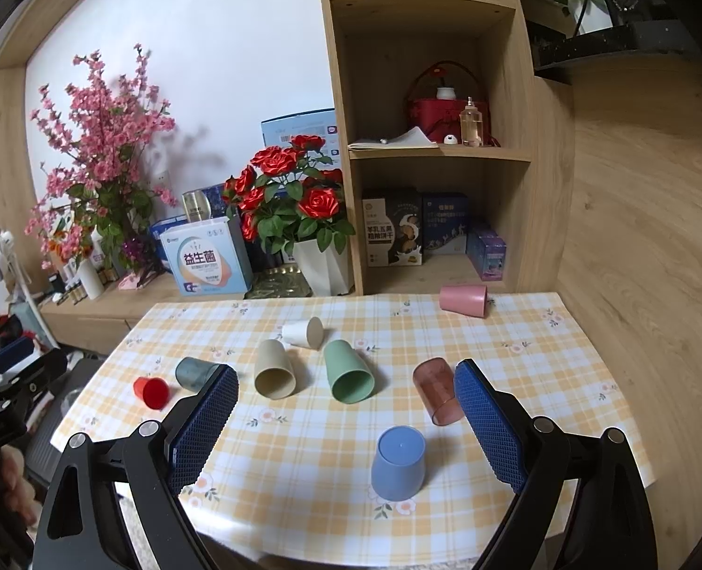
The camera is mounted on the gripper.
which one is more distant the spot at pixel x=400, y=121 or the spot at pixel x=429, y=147 the spot at pixel x=400, y=121
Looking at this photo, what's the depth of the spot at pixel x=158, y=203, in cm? around 103.7 cm
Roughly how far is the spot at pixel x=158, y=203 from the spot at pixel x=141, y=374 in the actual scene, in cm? around 85.1 cm
